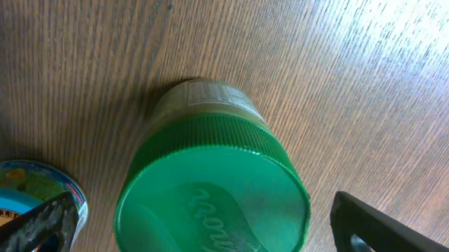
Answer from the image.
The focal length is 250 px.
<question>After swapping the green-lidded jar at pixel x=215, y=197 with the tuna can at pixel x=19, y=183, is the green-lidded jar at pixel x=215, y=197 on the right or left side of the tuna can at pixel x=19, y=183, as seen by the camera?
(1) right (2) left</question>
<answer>2</answer>
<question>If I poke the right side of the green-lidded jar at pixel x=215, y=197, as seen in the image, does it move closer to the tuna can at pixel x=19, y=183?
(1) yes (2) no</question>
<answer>1</answer>
